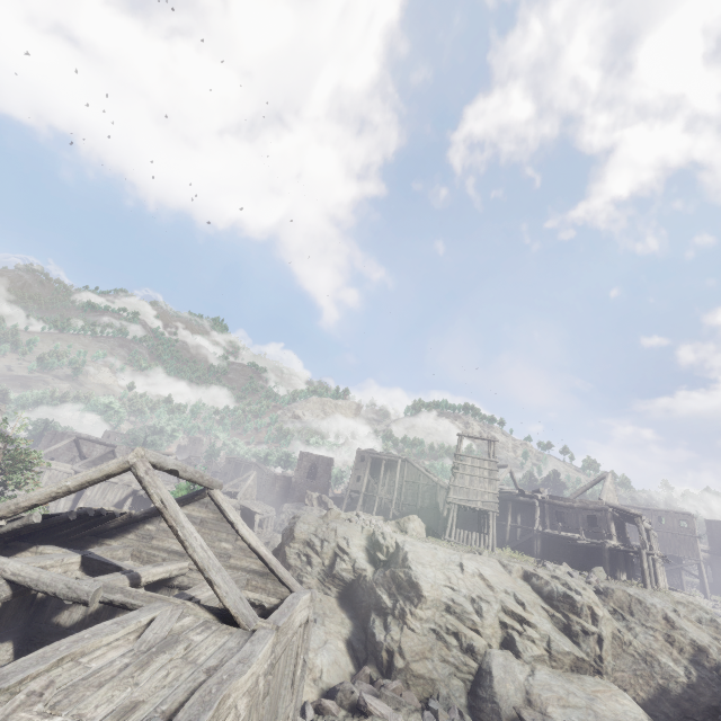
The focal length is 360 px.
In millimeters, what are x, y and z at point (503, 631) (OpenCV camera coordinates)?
(7029, 13364, 17781)

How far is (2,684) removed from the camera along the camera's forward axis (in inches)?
177

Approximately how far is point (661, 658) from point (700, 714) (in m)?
2.28

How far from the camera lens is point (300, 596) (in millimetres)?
11172

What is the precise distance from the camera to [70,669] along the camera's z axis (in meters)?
5.26

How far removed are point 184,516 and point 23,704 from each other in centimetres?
507

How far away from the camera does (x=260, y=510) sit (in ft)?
116

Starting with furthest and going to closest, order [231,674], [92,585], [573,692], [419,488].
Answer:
1. [419,488]
2. [573,692]
3. [92,585]
4. [231,674]

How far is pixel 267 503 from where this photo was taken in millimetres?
61094

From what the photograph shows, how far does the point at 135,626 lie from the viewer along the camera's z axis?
7004 millimetres

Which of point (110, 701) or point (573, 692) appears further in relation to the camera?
point (573, 692)

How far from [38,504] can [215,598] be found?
5237 millimetres

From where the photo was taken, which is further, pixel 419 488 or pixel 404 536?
pixel 419 488

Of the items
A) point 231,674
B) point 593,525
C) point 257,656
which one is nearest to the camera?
point 231,674

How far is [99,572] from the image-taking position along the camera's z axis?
10438 millimetres

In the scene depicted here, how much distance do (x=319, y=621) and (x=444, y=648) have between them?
20.9 ft

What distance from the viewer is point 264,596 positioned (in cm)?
1223

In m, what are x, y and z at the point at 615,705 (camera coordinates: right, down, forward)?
(11.32, 15.32, 15.99)

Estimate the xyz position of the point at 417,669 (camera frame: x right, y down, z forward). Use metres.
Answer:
(2.47, 13.44, 15.67)

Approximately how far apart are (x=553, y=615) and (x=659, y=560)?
21.1 meters

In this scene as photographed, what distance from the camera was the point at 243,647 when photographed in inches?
280

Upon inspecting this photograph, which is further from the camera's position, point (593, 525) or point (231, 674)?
point (593, 525)

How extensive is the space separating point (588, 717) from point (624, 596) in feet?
28.3
